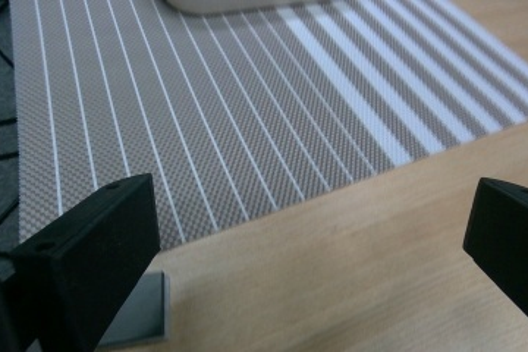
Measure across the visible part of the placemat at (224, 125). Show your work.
Physical span ≈ 25.5 cm
Edge pixels: (18, 125), (509, 125)
Apparent span = 509 − 18 = 491 px
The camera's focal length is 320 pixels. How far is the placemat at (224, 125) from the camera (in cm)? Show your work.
Depth = focal length × physical span / apparent span = 320 × 25.5 / 491 = 16.6 cm
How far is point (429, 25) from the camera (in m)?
0.236
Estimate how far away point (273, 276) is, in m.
0.119
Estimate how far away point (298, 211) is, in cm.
13.5
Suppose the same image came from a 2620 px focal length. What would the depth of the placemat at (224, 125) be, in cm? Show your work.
Depth = focal length × physical span / apparent span = 2620 × 25.5 / 491 = 136.1 cm
